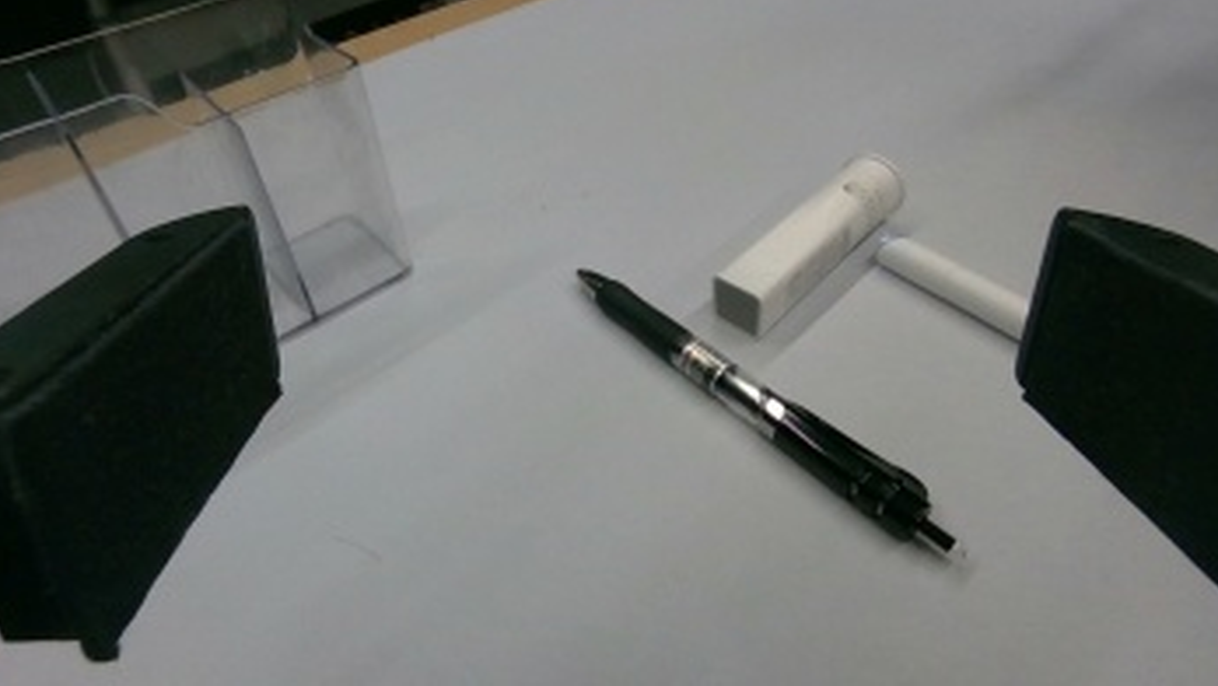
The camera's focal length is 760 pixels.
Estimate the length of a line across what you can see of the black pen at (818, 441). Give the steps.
Actual span ≈ 14.3 cm
Opposite edges: (589, 269), (961, 549)
Span in the image = √((961 − 589)² + (549 − 269)²) = 466 px
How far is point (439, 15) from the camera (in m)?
0.58
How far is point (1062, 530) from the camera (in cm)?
19.0
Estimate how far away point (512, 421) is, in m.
0.23
